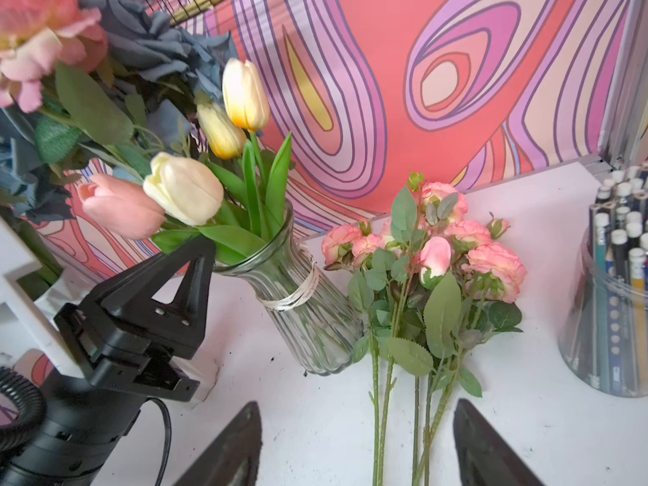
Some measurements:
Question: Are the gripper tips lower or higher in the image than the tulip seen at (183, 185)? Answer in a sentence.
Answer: The gripper tips are lower in the image.

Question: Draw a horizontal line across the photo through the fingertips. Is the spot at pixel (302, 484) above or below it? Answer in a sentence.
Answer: The spot at pixel (302, 484) appears below the fingertips in the photo.

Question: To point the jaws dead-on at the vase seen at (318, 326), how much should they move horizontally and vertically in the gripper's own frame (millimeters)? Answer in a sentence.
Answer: The in-plane displacement from the gripper axis to the vase seen at (318, 326) amounts to 51 millimeters to the left and 137 millimeters down.

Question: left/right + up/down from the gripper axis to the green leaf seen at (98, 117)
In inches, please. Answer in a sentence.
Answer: To center the green leaf seen at (98, 117) on the tool axis, the gripper moves 6.6 inches to the left and 3.1 inches up.

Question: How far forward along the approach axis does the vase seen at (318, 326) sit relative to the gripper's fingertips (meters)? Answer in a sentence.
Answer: For the fingertips to be even with the vase seen at (318, 326), the arm must advance 0.204 meters.

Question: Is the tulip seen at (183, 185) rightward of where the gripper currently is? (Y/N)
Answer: N

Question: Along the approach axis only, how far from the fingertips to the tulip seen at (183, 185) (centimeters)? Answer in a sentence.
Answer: To be level with the tulip seen at (183, 185), the gripper must still advance 11.5 centimeters.

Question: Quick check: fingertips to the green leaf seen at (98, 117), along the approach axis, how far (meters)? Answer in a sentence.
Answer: Measured along the approach axis, the fingertips are short of the green leaf seen at (98, 117) by 0.135 meters.

